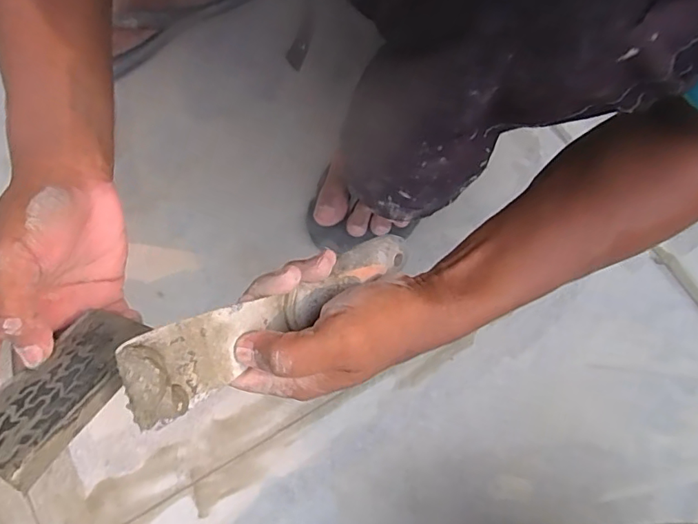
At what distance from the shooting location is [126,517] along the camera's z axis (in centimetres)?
40.1

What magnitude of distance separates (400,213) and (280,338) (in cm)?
12.3

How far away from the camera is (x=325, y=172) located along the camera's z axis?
491 mm

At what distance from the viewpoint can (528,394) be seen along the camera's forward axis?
1.480 ft

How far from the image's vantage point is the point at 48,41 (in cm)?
27.7

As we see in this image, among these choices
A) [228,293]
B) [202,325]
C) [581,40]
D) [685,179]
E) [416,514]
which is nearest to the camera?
[581,40]

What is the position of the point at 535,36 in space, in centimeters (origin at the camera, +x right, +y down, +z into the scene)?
(5.5, -6.7, 15.5)

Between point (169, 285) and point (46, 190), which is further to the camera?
point (169, 285)

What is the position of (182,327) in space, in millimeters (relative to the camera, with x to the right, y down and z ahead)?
(-77, 30, 231)

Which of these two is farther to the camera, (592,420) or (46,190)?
(592,420)

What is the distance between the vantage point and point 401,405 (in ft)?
1.43

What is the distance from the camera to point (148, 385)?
211 millimetres

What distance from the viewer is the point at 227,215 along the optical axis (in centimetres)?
48.3

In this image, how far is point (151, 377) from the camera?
0.21 m

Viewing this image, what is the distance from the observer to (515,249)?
0.941 ft

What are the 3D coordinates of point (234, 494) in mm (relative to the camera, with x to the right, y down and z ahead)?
(-95, 191, 412)

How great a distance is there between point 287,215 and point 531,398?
273mm

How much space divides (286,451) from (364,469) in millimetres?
67

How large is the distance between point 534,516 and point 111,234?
1.287 feet

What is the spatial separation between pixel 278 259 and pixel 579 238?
0.893 ft

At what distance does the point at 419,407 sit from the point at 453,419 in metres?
0.03

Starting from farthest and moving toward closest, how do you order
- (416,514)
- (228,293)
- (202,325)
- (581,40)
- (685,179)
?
(228,293), (416,514), (685,179), (202,325), (581,40)

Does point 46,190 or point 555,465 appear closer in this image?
point 46,190
